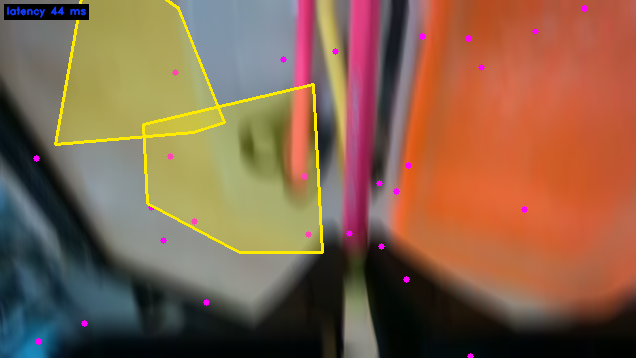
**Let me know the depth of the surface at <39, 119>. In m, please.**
0.409m.

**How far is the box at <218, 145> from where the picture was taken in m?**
0.308m.

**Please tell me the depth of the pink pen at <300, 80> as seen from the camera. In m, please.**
0.221m.

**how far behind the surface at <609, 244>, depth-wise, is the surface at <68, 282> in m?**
3.214m.

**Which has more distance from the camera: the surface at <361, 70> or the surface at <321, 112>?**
The surface at <321, 112>.

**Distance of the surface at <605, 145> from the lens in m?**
0.185m.

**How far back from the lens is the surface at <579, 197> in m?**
0.205m.

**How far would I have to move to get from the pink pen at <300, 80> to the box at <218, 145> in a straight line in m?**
0.120m.

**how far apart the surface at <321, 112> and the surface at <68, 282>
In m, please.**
4.148m.

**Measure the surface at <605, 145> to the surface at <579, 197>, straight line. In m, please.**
0.035m.

